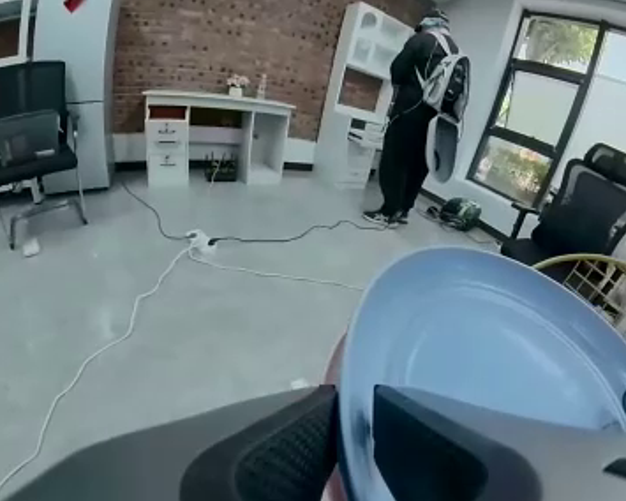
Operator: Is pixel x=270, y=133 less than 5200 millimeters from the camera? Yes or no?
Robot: yes
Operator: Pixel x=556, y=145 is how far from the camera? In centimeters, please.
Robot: roughly 185.0 centimeters
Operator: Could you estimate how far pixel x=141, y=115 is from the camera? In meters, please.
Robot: roughly 2.074 meters
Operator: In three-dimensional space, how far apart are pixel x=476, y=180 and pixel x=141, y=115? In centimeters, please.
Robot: roughly 352.7 centimeters
